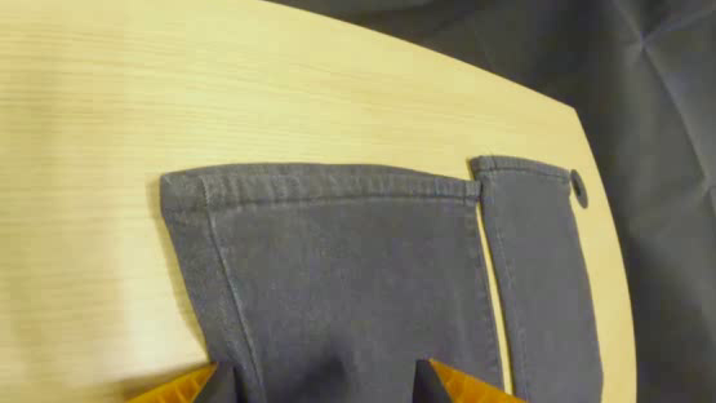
true distance the dark jeans at [374, 330] to the spot at pixel [75, 206]: 8 inches.
the spot at pixel [303, 194] vs the spot at pixel [570, 16] closest: The spot at pixel [303, 194].
the spot at pixel [450, 140] ↔ the spot at pixel [270, 339] distance: 11 inches.
